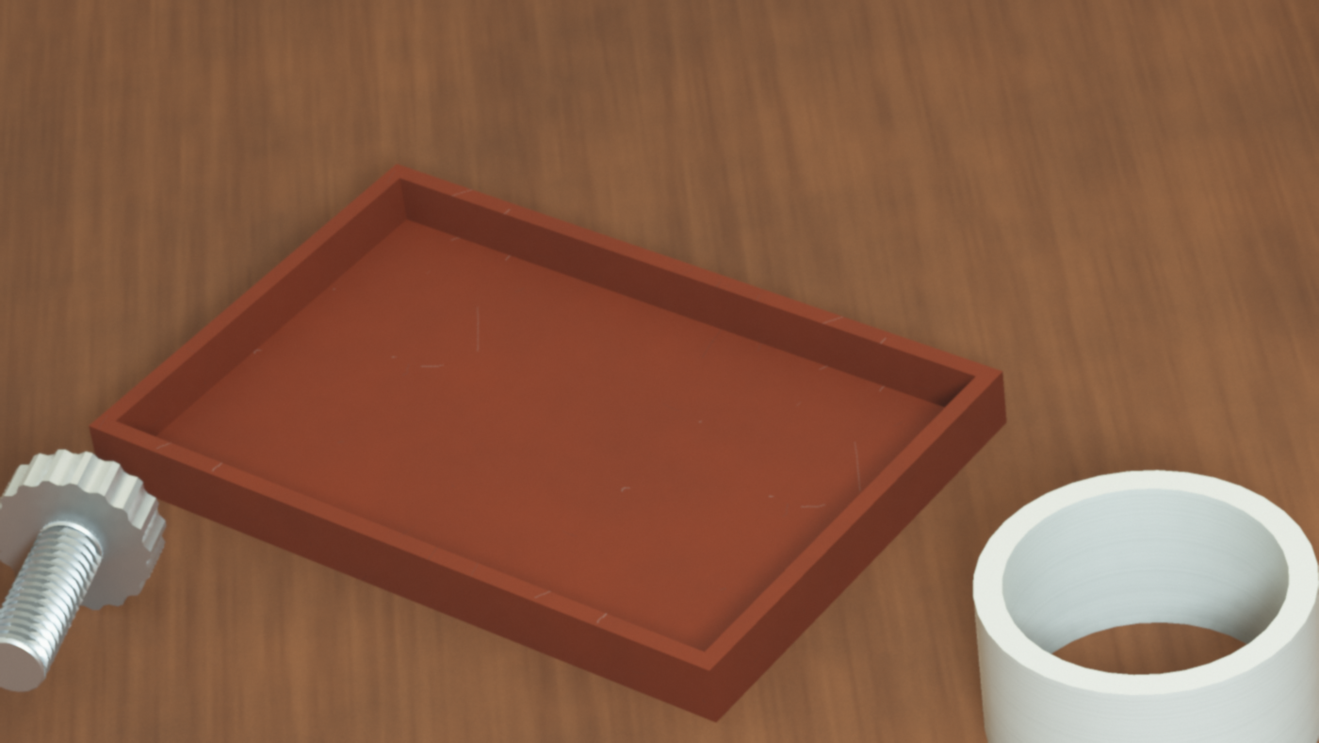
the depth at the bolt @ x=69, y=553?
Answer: Depth: 1.36 m.
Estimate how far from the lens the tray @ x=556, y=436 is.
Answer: Looks like 1.43 m.
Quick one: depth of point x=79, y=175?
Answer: Estimated at 1.56 m.
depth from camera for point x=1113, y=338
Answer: It's about 1.44 m away.
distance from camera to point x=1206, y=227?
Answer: Point x=1206, y=227 sits about 1.48 m away.
